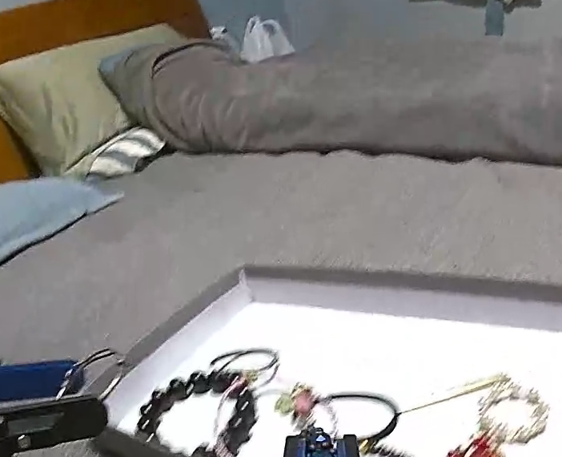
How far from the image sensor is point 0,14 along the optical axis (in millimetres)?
1177

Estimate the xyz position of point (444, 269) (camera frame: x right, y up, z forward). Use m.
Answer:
(0.137, -0.032, 0.398)

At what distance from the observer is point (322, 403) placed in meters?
0.275

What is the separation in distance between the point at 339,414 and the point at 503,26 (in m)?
2.139

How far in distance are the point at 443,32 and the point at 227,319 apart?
6.822 feet

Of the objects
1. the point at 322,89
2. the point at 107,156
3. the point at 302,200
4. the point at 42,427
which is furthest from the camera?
the point at 107,156

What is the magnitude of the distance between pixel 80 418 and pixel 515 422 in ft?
0.687

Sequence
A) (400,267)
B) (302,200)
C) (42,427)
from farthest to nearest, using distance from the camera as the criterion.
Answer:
(302,200)
(400,267)
(42,427)

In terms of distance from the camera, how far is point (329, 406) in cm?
27.1

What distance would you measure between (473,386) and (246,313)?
20.3 centimetres

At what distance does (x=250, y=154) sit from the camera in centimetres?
95.0

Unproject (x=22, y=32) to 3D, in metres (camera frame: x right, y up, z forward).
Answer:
(-0.751, 0.611, 1.230)

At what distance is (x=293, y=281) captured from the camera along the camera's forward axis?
38.8 centimetres

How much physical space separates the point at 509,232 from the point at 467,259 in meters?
0.071

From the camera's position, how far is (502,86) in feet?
2.259

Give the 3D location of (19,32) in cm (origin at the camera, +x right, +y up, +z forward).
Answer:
(-75.8, 61.0, 122.2)

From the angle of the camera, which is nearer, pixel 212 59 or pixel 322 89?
pixel 322 89

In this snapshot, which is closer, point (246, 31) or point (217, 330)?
point (217, 330)

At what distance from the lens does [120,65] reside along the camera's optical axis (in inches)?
46.56

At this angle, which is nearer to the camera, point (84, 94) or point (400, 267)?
point (400, 267)

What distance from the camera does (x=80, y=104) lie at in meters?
1.148

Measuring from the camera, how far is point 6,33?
1.190 m

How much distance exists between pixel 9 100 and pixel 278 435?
4.019 feet
